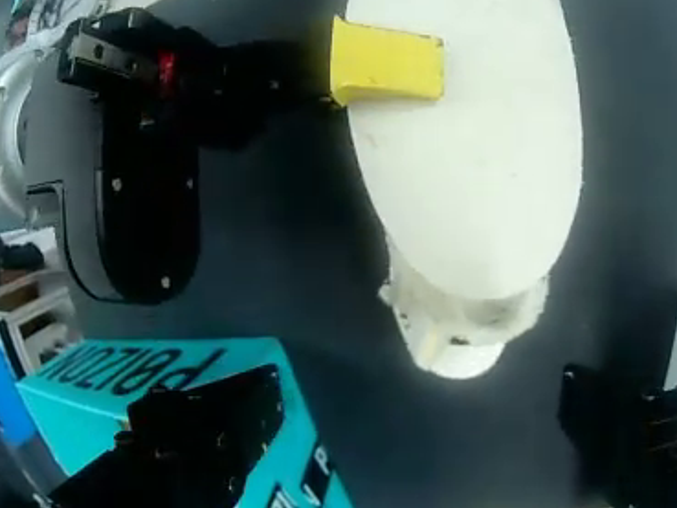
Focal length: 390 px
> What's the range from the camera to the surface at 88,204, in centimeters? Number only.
44.3
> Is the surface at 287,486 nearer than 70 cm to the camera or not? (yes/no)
Yes
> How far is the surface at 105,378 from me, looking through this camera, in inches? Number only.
14.1
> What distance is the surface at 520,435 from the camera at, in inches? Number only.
13.3
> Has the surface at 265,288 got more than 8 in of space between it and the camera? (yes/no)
Yes
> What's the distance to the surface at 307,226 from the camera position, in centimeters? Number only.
34.5
